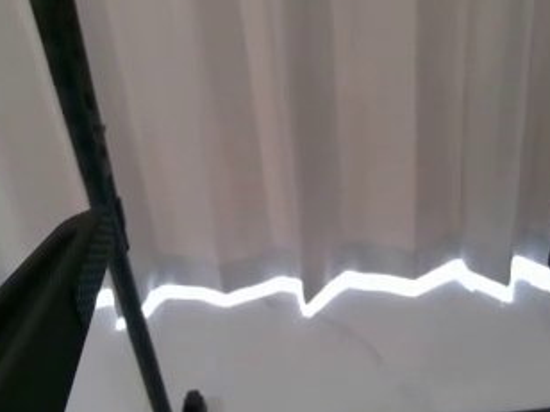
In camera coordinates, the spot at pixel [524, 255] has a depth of 1257 millimeters.
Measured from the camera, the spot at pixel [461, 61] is 1085 millimeters away.
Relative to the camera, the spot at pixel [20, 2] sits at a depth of 975 millimeters.
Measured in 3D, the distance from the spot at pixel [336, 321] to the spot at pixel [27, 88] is 734 millimeters.
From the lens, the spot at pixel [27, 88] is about 1046 millimeters away.
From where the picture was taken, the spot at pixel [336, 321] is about 1180 millimeters away.
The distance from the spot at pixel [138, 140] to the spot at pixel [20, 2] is 306 millimeters.
